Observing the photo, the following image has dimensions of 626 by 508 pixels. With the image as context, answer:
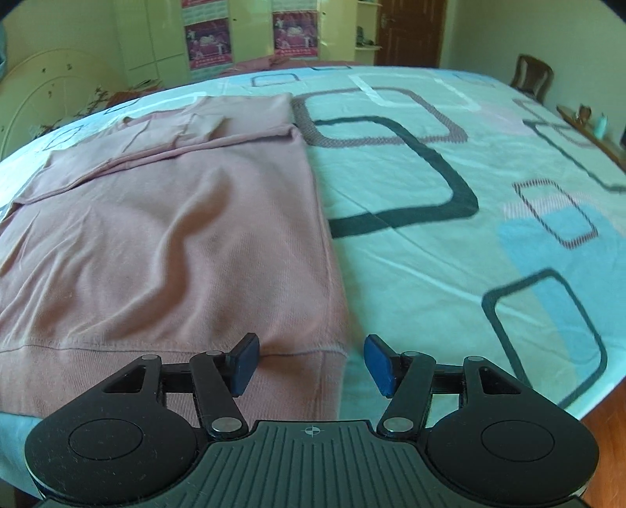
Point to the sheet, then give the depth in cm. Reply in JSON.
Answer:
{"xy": [450, 250], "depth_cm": 21.2}

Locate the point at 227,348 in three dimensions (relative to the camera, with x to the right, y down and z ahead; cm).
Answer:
(-4.7, 4.4, 15.5)

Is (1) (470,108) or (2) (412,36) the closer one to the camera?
(1) (470,108)

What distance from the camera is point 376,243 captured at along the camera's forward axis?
21.9 cm

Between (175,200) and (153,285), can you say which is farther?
(175,200)

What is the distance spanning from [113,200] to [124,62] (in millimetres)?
2713

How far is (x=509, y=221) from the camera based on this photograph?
9.29 inches

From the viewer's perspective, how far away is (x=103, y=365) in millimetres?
143

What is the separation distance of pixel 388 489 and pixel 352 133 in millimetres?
387

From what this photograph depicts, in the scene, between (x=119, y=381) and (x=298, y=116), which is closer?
(x=119, y=381)

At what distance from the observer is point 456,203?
0.25m

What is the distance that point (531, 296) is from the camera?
179mm

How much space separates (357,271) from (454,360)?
0.291ft

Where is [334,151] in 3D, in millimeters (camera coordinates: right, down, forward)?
(26, -136, 318)

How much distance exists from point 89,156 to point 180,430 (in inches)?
19.26

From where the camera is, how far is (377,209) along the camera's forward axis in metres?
0.24

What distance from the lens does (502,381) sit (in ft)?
0.22

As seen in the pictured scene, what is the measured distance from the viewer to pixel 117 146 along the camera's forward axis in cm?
34.5
